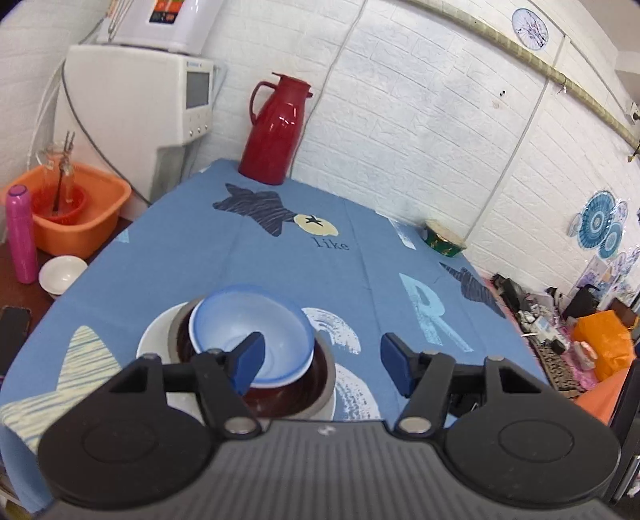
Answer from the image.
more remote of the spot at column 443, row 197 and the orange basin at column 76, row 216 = spot at column 443, row 197
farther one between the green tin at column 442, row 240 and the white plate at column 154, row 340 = green tin
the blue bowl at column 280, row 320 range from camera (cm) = 26.3
